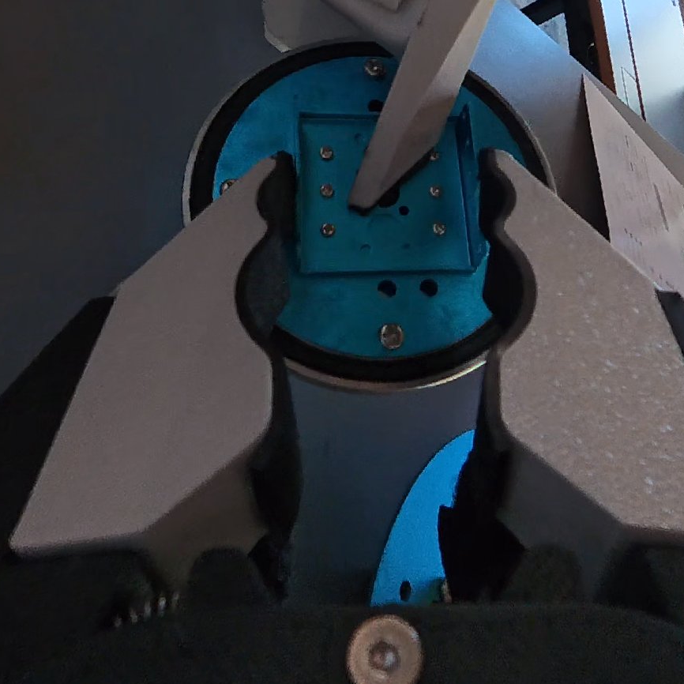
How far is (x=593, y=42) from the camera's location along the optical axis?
1615 millimetres

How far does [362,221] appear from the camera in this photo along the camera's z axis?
151mm

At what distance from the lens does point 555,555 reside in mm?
64

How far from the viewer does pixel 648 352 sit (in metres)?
0.08

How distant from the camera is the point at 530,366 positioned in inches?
3.21

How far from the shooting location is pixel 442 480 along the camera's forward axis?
19.0cm

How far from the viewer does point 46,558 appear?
0.07m

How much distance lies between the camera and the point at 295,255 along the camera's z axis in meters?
0.15

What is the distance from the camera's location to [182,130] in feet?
0.58
